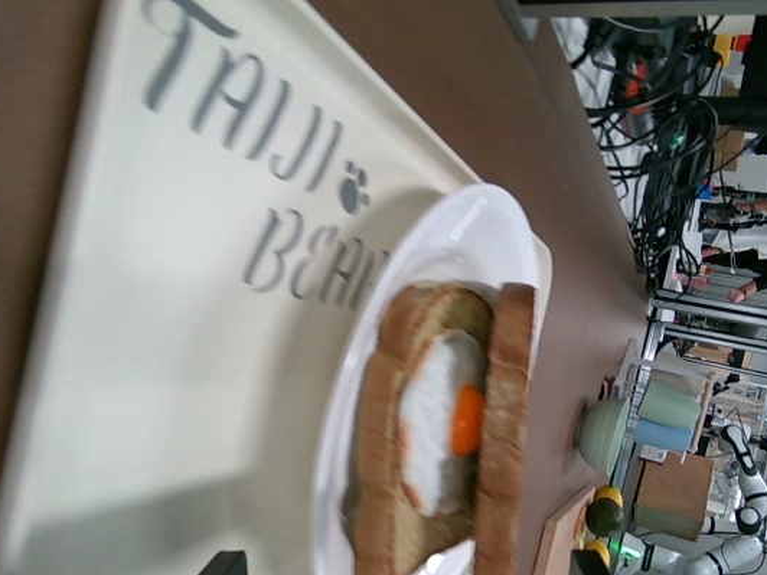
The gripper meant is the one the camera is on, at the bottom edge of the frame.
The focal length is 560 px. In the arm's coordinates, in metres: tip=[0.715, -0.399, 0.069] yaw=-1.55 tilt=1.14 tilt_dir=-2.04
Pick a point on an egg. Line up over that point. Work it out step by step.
Egg: pixel (449, 418)
Spot straight below the gripper: (231, 487)
Error right in the image: about 0.091 m
Error up in the image: about -0.019 m (measured in the arm's xy plane; from this camera angle, the point appears above the landing spot)
Image right, in the arm's axes = (cos(yaw), sin(yaw)) = (cos(-1.55), sin(-1.55)) = (0.021, -1.000)
Image up, in the arm's axes = (-sin(yaw), cos(yaw)) = (1.000, 0.021)
Move = error right * image right + error up * image up = 0.091 * (0.021, -1.000) + (-0.019) * (1.000, 0.021) = (-0.017, -0.091) m
New position = tip + move = (0.715, -0.399) + (-0.017, -0.091) = (0.698, -0.490) m
Length of the move = sqrt((-0.017)^2 + (-0.091)^2) = 0.093 m
Lined up to begin with (within 0.02 m)? 0.093 >= 0.02, so no
